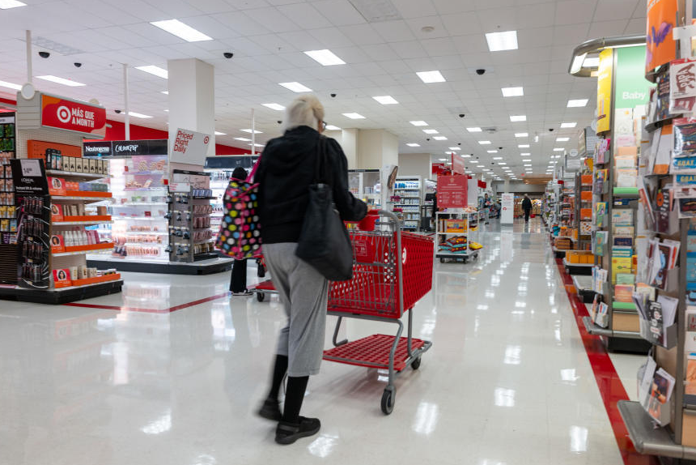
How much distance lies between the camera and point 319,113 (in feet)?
7.70

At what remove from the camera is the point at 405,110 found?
14.2 metres

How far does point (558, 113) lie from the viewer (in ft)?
46.4

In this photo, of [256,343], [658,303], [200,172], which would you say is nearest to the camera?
[658,303]

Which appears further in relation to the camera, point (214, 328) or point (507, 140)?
point (507, 140)

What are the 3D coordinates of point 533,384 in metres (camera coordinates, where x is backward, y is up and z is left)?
(-3.11, -1.00, -1.23)

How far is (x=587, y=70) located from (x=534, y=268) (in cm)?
532

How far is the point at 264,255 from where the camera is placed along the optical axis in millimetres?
2297

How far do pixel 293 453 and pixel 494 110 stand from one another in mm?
13362

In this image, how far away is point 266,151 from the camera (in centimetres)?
228

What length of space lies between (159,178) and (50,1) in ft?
10.5

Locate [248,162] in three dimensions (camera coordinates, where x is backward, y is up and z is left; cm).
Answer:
(-961, 142, 202)

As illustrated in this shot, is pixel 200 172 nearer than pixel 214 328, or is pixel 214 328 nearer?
pixel 214 328

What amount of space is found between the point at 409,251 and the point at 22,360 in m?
3.03

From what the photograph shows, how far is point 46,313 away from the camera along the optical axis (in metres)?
5.23

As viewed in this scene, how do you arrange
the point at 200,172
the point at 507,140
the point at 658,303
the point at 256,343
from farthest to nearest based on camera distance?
the point at 507,140
the point at 200,172
the point at 256,343
the point at 658,303

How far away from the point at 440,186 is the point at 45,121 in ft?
23.1

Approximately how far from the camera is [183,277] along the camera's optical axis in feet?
26.2

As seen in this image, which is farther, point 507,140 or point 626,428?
point 507,140

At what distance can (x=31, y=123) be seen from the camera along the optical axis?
5.76 meters

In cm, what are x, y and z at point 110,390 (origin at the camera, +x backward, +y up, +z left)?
(-298, -100, 149)

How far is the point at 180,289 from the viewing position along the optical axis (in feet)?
22.2

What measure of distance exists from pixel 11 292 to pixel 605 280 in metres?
6.67
